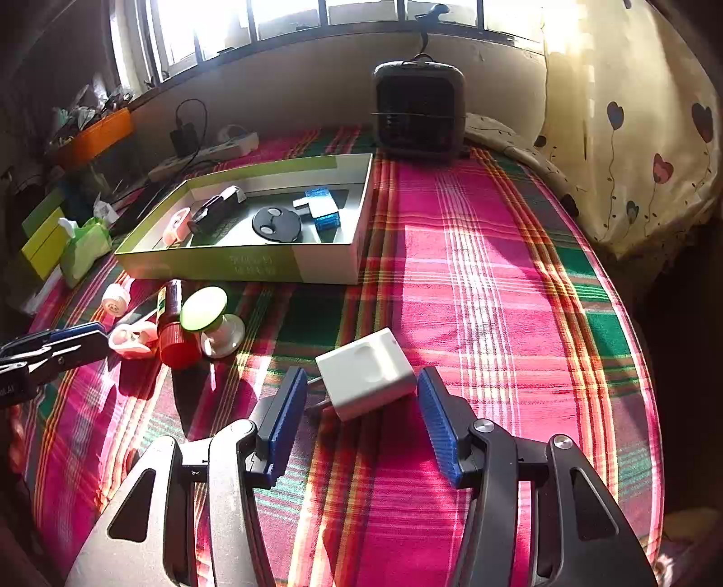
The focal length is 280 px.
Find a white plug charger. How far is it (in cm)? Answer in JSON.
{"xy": [367, 374], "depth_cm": 12.1}
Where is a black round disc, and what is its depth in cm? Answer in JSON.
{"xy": [274, 223], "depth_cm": 20.8}
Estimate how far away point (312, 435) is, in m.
0.123
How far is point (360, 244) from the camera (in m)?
0.194
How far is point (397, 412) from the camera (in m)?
0.128
